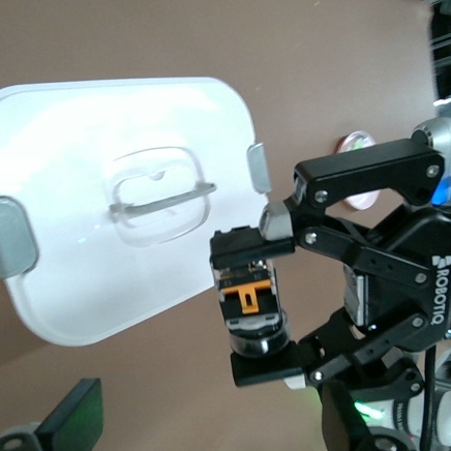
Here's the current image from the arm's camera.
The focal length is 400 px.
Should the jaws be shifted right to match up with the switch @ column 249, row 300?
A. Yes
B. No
A
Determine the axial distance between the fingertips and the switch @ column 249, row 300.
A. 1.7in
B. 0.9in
A
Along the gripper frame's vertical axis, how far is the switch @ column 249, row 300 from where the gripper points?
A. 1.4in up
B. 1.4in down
A
